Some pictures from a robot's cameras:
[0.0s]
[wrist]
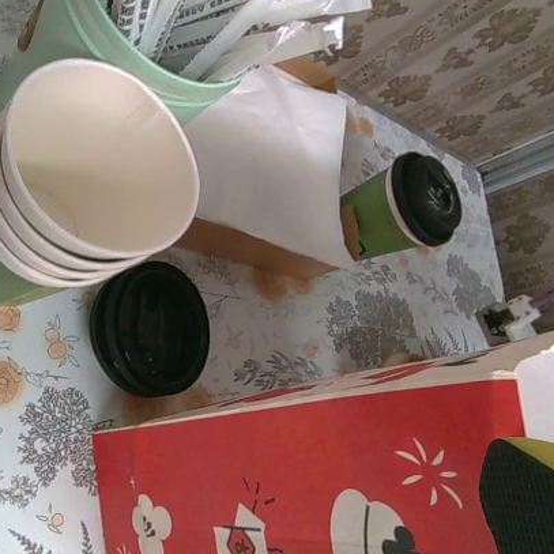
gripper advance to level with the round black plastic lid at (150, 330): 0.241 meters
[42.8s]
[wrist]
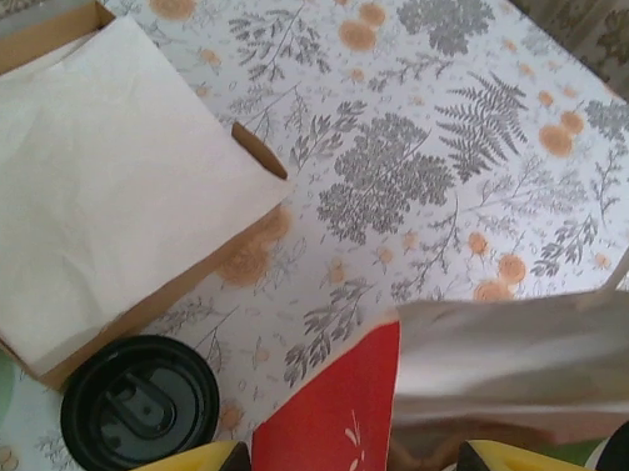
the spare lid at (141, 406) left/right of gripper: left
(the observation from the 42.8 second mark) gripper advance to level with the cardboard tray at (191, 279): 0.237 meters
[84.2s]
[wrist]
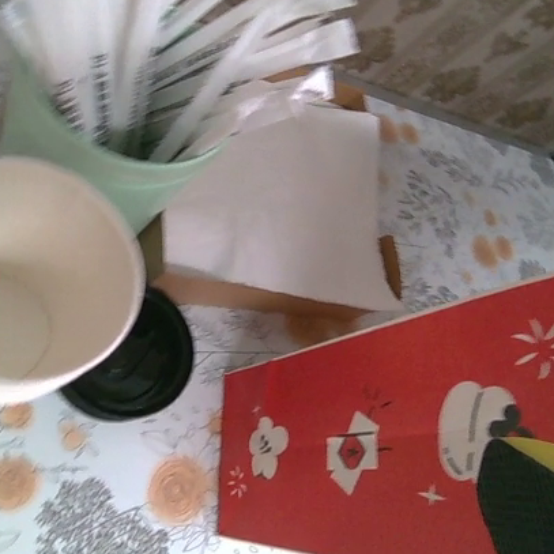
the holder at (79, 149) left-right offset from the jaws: left 0.058 meters
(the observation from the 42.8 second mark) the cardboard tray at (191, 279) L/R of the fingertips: left
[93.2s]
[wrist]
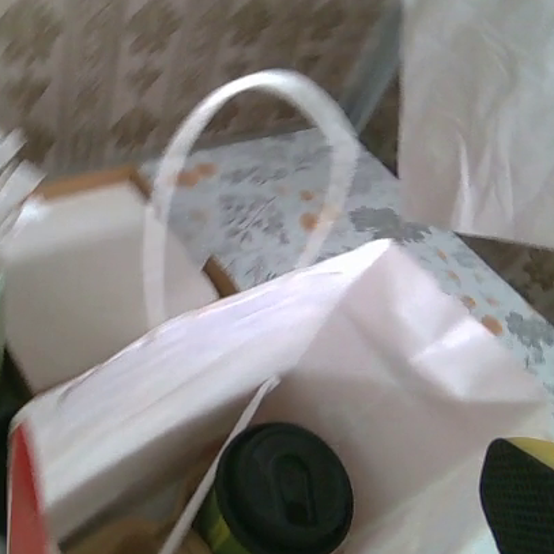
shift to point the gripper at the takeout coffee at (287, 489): right 0.043 meters, down 0.188 meters
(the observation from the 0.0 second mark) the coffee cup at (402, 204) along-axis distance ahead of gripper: 0.364 meters
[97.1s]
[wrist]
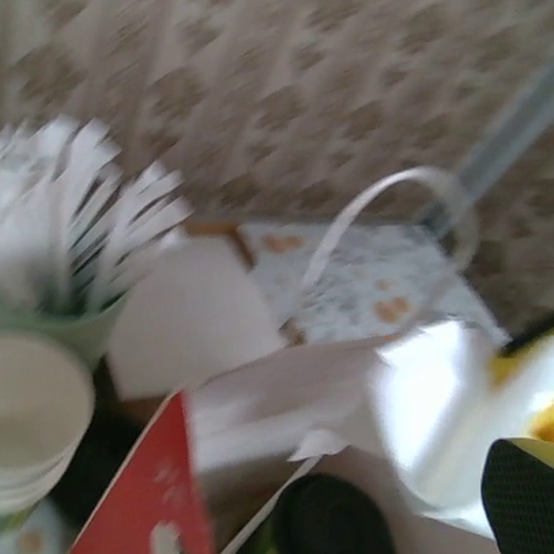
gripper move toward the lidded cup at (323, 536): right 0.069 meters, down 0.232 meters, forward 0.163 meters
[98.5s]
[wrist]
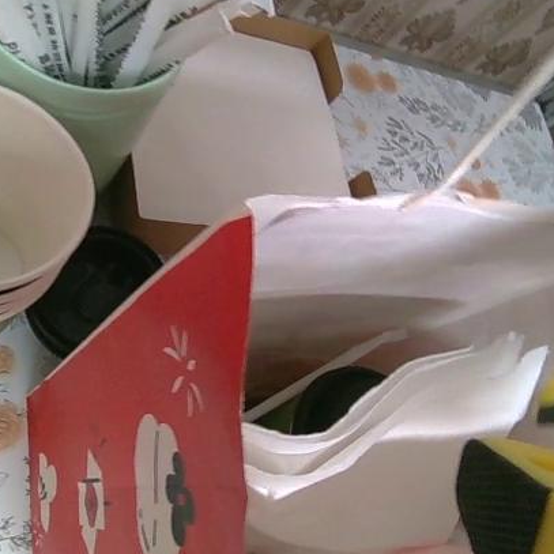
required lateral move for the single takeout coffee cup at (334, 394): right
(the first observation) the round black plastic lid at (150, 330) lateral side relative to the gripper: left
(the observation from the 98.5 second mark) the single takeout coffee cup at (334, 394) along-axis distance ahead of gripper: 0.154 meters
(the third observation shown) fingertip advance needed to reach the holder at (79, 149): 0.153 meters
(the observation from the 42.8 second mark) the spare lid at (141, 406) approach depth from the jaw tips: 0.173 meters
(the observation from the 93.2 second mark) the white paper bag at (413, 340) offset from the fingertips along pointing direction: 0.172 meters
